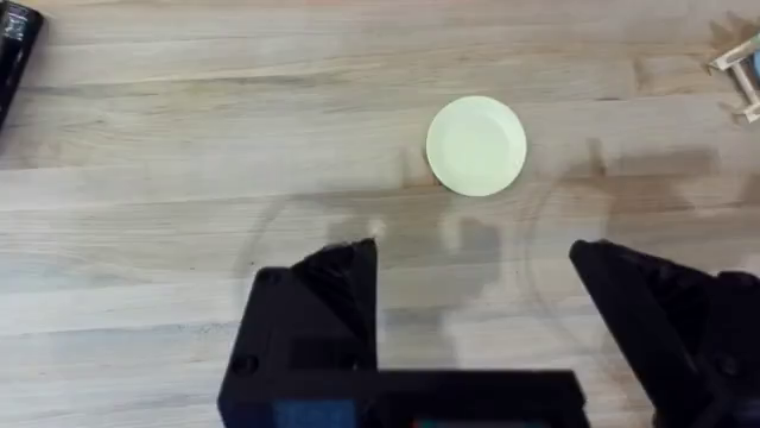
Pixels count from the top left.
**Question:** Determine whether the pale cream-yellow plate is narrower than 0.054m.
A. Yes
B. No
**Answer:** B. No

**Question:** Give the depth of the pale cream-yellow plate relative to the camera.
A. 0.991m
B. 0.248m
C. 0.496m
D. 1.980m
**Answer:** C. 0.496m

